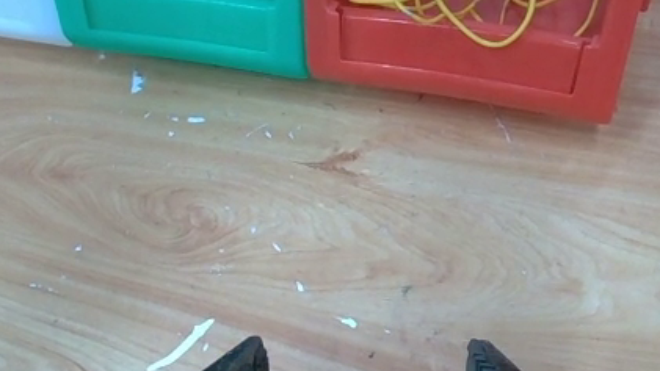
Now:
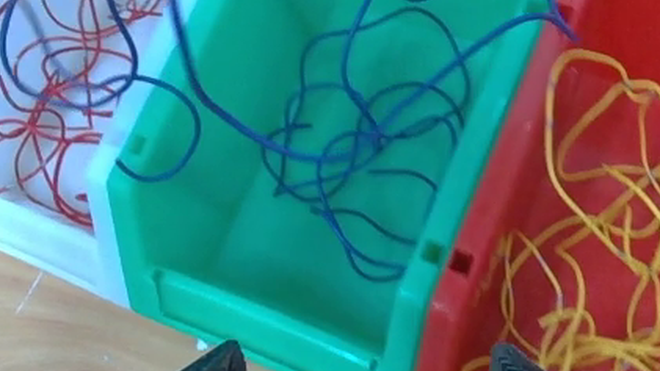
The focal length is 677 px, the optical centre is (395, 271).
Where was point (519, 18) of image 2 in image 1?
out of view
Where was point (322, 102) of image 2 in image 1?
out of view
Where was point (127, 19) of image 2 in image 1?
out of view
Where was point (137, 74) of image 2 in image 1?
out of view
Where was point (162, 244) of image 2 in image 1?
out of view
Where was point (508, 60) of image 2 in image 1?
out of view
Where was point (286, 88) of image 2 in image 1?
out of view
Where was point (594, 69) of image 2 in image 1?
out of view
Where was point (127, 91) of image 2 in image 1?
out of view
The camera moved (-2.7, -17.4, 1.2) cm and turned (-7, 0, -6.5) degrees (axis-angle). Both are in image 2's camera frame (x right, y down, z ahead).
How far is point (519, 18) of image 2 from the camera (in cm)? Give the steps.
Match in image 1: out of view, so can't triangulate
Depth ≈ 21.8 cm
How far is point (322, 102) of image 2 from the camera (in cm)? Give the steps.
Match in image 1: out of view, so can't triangulate
Depth ≈ 30.9 cm
